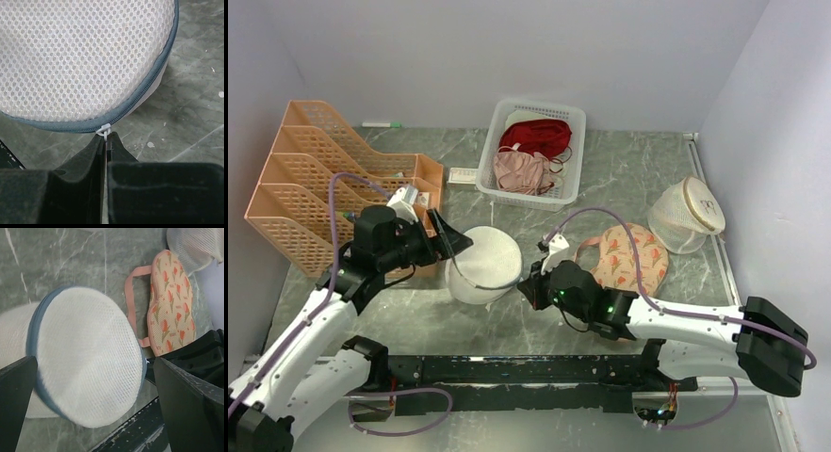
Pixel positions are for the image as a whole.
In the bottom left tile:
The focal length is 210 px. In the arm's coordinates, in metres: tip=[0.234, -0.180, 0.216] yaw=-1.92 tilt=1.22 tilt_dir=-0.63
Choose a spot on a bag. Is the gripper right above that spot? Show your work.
Bag: pixel (82, 329)
Going straight down, the gripper lands at: (59, 365)
Offset right in the picture ≈ 0.024 m
Offset up in the picture ≈ 0.039 m
Picture right, in the arm's axes = (cos(yaw), sin(yaw)) = (cos(-1.92), sin(-1.92)) = (-0.342, -0.940)
Picture up, in the arm's axes = (-sin(yaw), cos(yaw)) = (0.940, -0.342)
Move = offset right × picture right + offset up × picture up = 0.024 × (-0.342, -0.940) + 0.039 × (0.940, -0.342) = (0.028, -0.036) m
New position = tip + move = (0.234, -0.180) + (0.028, -0.036) = (0.262, -0.216) m
Length of the move = √(0.028² + (-0.036)²) = 0.046 m
Lined up (within 0.02 m)? 0.046 ≥ 0.02, so no
